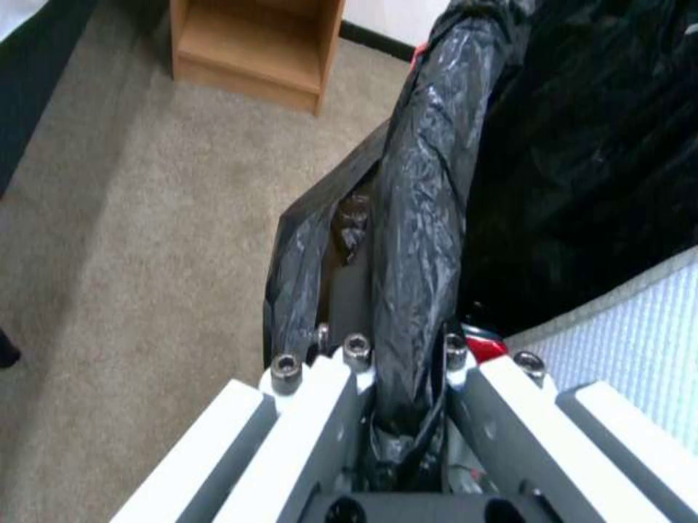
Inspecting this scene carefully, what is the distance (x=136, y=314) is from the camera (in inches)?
24.27

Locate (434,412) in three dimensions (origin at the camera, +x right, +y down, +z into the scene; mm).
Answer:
(22, 30, 92)

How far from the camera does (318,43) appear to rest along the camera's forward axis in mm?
1058

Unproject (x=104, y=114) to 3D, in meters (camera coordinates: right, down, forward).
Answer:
(-0.533, -0.234, 0.775)

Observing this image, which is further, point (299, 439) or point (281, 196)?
point (281, 196)

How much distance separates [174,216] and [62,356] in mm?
267

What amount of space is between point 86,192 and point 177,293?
23.8cm

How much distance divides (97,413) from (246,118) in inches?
23.99

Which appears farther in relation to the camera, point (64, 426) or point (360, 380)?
point (64, 426)

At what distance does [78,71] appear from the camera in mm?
800

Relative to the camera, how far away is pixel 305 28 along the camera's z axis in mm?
1090

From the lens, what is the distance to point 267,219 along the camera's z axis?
80.6 cm

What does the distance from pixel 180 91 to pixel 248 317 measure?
0.501 m

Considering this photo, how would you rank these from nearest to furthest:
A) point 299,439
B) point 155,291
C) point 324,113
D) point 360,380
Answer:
point 299,439, point 360,380, point 155,291, point 324,113

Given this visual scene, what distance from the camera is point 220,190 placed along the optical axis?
2.614 feet

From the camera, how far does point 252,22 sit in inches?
39.98

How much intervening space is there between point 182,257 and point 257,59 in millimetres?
480

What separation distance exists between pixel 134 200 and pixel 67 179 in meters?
0.119

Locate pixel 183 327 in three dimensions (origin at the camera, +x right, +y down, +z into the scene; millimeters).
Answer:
(-294, 95, 634)

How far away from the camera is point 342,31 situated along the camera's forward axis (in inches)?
50.09

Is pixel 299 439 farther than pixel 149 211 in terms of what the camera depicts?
No

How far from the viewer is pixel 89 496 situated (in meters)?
0.489

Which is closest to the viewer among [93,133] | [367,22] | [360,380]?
[360,380]
